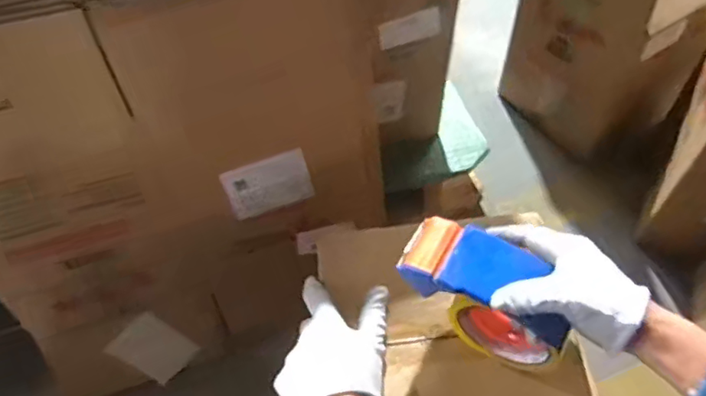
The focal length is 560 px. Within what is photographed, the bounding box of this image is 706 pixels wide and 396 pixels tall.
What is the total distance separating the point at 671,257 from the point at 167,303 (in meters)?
0.775

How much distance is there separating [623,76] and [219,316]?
71.3 cm

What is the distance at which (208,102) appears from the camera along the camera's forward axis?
739 mm

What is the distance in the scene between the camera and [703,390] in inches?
14.75

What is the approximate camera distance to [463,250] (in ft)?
1.499

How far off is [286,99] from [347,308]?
325 millimetres

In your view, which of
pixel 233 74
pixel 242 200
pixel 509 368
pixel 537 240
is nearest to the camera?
pixel 537 240

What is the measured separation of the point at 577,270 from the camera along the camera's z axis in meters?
0.431

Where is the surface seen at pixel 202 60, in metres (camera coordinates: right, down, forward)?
(-0.194, -0.177, 0.720)

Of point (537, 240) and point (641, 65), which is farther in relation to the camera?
point (641, 65)

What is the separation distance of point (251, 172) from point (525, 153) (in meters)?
0.580

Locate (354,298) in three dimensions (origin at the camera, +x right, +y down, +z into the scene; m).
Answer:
(0.001, 0.102, 0.565)

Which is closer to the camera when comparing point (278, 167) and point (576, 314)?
point (576, 314)

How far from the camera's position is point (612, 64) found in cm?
85.7

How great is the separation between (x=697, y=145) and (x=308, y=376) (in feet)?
1.996

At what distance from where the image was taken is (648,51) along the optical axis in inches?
31.62

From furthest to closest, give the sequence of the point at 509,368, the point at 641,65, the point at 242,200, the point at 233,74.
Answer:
the point at 641,65 > the point at 233,74 > the point at 242,200 > the point at 509,368

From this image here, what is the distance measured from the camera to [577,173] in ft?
3.327

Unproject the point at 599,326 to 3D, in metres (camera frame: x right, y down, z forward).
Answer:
(0.181, 0.094, 0.410)

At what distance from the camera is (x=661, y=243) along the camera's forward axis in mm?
888

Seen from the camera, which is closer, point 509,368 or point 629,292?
point 629,292

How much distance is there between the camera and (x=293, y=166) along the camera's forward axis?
2.223ft

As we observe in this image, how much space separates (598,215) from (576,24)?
1.120 ft
